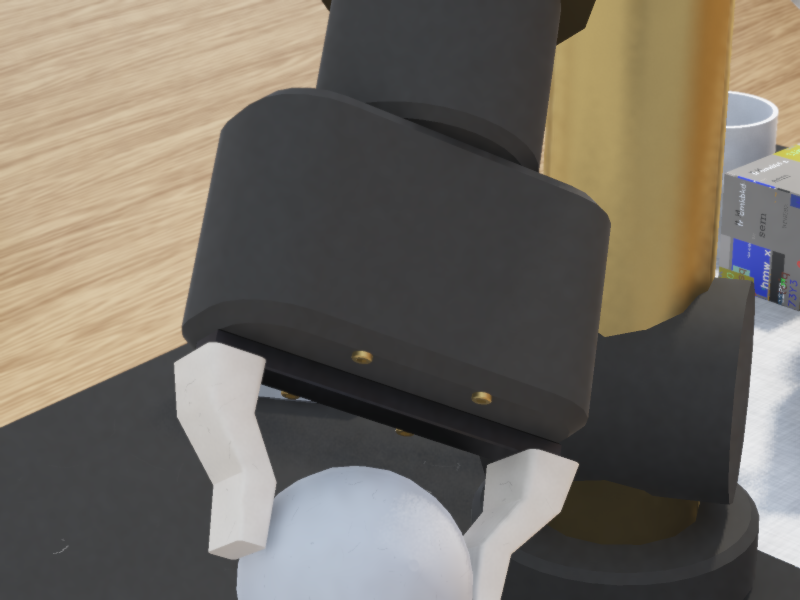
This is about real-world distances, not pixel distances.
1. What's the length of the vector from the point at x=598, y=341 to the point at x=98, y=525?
approx. 28.7cm
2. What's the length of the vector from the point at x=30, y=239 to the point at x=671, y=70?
approx. 318.0cm
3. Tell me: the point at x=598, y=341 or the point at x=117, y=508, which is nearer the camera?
the point at x=598, y=341
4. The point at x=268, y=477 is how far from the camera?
approx. 49.1cm
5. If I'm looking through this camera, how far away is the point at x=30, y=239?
approx. 396.8cm
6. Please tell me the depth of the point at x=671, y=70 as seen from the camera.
approx. 89.5cm
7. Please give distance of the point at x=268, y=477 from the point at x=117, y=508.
approx. 59.3cm
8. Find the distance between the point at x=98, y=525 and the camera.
approx. 105.3cm
